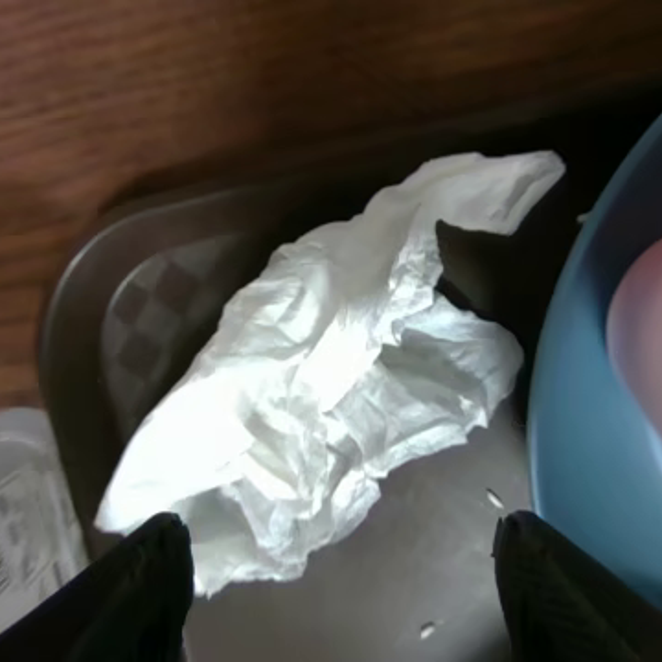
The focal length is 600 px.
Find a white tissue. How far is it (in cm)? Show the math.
Position in the image: (346, 377)
Edges: (267, 267), (420, 456)
Size in pixels = sqrt((420 - 267)^2 + (456 - 267)^2) = 243 px
True size: about 6.5 cm
Distance from the camera = focal length * true size / size in pixels = 600 * 6.5 / 243 = 16.0 cm
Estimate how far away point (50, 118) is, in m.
0.185
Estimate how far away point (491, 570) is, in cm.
18.7
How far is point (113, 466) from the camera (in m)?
0.193
